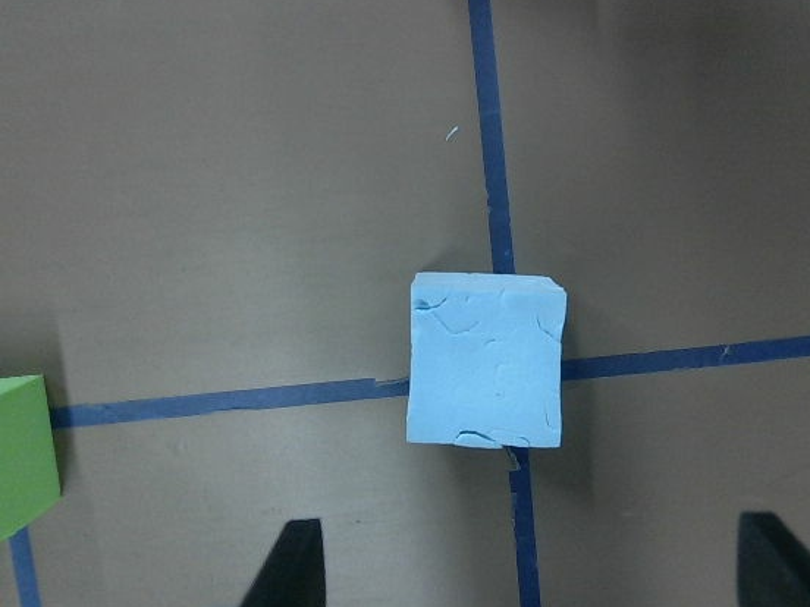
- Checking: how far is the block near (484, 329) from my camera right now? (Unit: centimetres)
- Roughly 25.4 centimeters.
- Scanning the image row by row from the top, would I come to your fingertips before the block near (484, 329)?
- No.
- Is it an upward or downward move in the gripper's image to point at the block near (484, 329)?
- Up, toward the block near (484, 329).
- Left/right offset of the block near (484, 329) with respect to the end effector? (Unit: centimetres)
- Close to 0.9 centimeters left.
